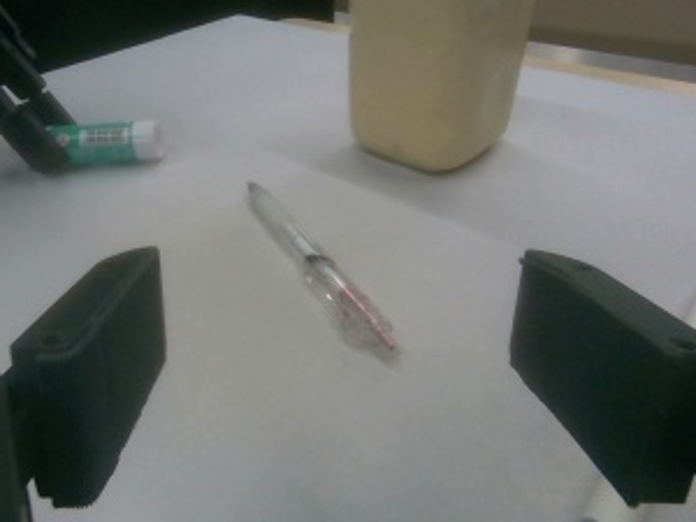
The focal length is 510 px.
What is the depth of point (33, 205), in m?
0.309
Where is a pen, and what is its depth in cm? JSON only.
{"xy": [363, 321], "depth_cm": 21.3}
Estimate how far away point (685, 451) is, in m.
0.067
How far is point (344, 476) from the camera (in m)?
0.160
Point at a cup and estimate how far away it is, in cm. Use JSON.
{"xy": [441, 17], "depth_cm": 24.7}
